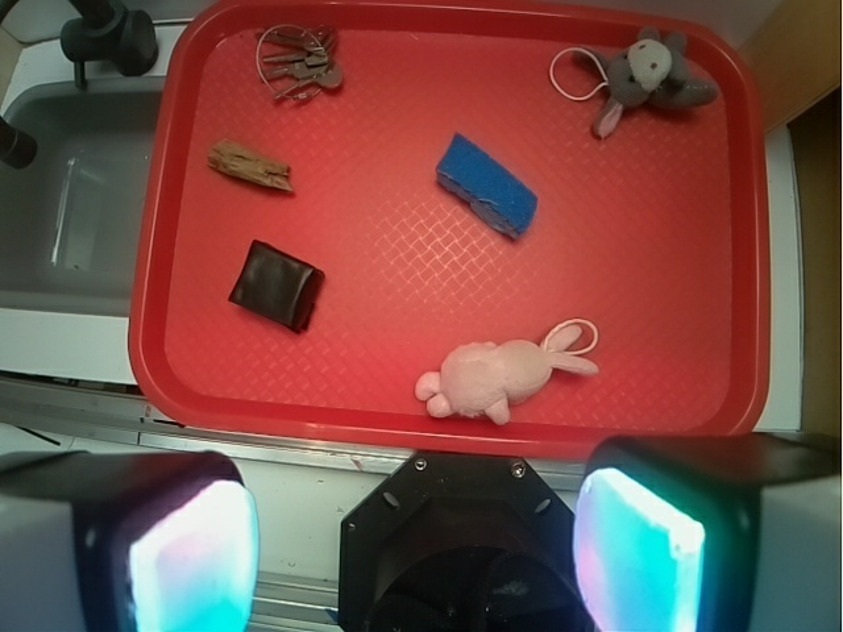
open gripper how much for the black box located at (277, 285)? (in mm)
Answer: About 49 millimetres.
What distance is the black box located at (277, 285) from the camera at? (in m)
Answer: About 0.266 metres.
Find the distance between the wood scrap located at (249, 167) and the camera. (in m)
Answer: About 0.281 metres.
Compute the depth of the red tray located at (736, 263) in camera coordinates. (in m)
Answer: About 0.277 metres.
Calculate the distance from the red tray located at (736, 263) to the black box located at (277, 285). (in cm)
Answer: About 30.2 centimetres.
